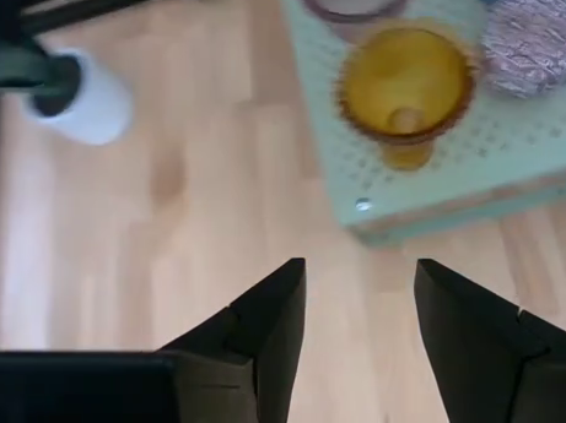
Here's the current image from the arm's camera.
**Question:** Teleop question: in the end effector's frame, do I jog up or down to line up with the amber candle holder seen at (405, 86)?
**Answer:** up

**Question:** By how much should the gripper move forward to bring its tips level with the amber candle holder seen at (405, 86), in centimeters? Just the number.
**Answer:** 11.2

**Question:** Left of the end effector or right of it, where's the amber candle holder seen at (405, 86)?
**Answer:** right

